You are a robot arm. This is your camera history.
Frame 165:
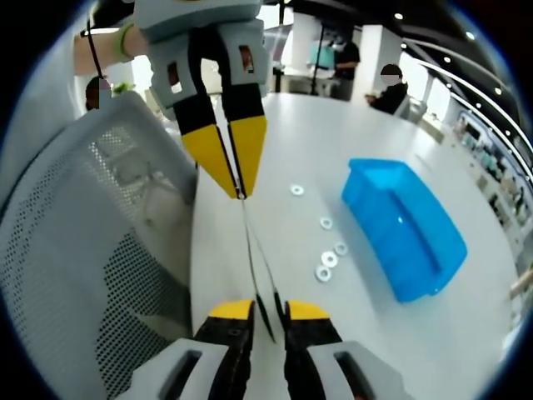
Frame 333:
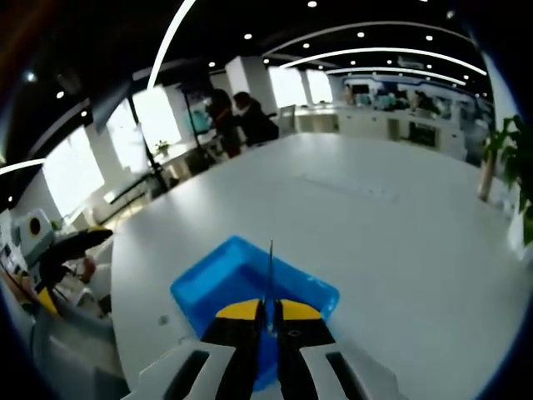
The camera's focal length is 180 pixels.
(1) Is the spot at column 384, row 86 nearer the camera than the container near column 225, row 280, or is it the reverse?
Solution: the container near column 225, row 280
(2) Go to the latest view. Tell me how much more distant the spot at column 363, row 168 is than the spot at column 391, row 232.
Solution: about 8.5 inches
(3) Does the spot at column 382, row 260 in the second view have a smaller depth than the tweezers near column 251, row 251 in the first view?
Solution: no
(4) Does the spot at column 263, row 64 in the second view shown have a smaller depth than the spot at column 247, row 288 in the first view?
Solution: no
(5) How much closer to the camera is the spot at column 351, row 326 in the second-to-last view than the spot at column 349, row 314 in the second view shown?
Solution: 1.9 inches
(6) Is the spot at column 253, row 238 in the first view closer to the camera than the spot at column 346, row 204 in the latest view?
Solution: yes
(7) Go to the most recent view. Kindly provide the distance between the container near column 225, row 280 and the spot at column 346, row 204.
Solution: about 10.7 inches
